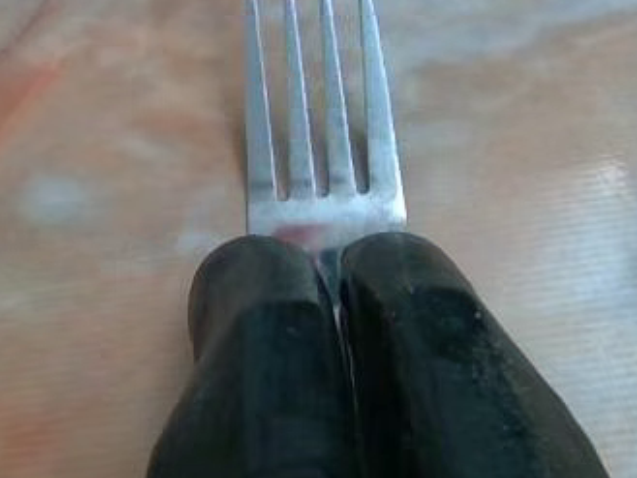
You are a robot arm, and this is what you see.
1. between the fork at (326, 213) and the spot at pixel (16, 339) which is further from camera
The fork at (326, 213) is farther.
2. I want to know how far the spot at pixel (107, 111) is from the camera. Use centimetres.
The camera is 11.3 cm from the spot at pixel (107, 111).
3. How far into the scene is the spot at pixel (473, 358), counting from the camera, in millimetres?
I'd estimate 84 mm.
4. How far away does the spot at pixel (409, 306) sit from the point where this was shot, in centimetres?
8.8 cm from the camera.
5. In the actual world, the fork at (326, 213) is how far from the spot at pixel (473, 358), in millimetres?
Roughly 37 mm.
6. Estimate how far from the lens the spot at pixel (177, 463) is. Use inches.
I'd estimate 3.2 in.
